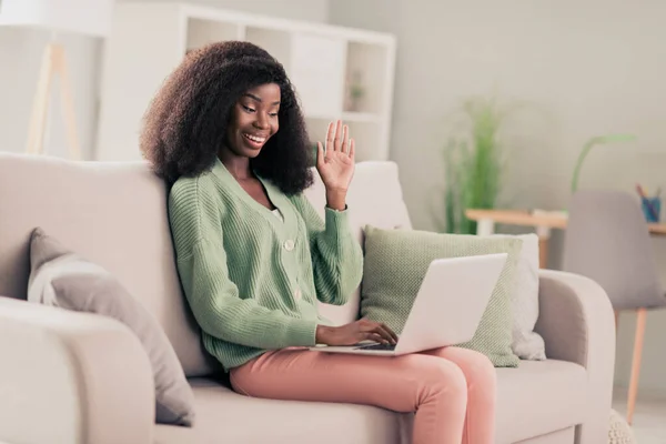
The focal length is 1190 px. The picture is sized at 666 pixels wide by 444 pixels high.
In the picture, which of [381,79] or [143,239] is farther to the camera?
[381,79]

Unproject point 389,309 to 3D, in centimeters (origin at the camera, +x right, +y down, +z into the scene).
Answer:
(14, 22, 297)

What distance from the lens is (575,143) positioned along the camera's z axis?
5402 mm

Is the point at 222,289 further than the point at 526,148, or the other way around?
the point at 526,148

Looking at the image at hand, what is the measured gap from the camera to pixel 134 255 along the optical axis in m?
2.44

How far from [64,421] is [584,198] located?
2.93 m

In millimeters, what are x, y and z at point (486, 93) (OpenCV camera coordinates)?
(738, -615, 5695)

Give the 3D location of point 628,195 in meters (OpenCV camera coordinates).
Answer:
(1.08, -0.10, 4.35)

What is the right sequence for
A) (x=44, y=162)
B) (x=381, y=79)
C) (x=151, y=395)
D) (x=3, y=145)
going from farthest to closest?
(x=381, y=79) → (x=3, y=145) → (x=44, y=162) → (x=151, y=395)

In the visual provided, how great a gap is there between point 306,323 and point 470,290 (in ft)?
1.13

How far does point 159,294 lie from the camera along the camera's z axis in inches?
96.8

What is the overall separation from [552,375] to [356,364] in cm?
72

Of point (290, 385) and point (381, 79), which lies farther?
point (381, 79)

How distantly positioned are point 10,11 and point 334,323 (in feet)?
6.03

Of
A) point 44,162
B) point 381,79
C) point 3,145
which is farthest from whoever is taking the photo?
point 381,79

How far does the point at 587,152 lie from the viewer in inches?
210

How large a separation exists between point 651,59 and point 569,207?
3.47 ft

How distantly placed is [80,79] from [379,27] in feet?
5.67

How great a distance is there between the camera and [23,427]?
196cm

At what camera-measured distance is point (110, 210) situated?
2.42 metres

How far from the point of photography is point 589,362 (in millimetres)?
3096

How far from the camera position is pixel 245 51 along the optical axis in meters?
2.63

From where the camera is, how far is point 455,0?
584cm
